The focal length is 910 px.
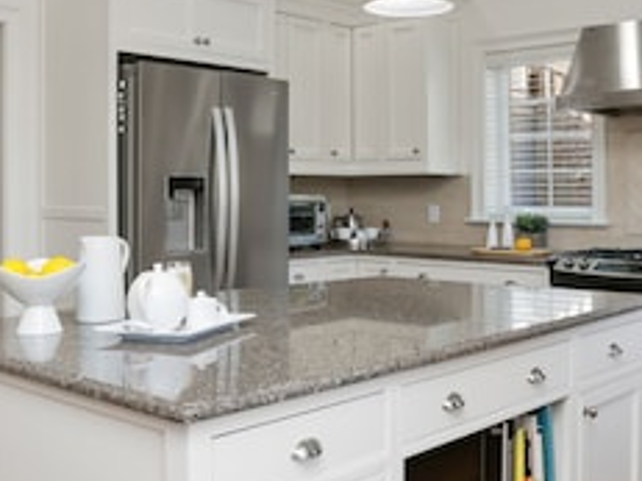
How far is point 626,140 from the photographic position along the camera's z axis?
471 cm

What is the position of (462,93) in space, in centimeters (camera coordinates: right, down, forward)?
(86, -89, 541)

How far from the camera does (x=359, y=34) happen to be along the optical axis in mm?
5578

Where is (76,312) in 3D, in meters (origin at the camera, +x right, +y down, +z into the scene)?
(-0.64, 0.19, 2.44)

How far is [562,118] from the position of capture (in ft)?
16.5

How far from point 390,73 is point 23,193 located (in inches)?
88.8

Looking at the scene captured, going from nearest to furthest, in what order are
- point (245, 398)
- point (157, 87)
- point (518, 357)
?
point (245, 398) → point (518, 357) → point (157, 87)

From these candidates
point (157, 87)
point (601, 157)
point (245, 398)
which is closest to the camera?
point (245, 398)

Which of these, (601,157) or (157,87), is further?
(601,157)

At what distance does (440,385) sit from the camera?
2057mm

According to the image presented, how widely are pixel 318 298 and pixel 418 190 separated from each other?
2952 mm

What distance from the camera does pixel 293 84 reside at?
5221 millimetres

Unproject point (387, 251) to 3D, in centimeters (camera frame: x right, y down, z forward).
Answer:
(39, 6, 523)

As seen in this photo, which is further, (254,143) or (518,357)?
(254,143)

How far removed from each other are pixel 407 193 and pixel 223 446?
4.27 meters

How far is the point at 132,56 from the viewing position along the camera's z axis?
13.6ft

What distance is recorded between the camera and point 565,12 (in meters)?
4.93

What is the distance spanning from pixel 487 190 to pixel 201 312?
11.3 feet

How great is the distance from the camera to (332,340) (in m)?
2.14

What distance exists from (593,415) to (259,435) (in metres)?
1.31

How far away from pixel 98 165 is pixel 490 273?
6.65ft

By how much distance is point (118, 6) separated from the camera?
4.03m

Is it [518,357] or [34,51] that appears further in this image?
[34,51]
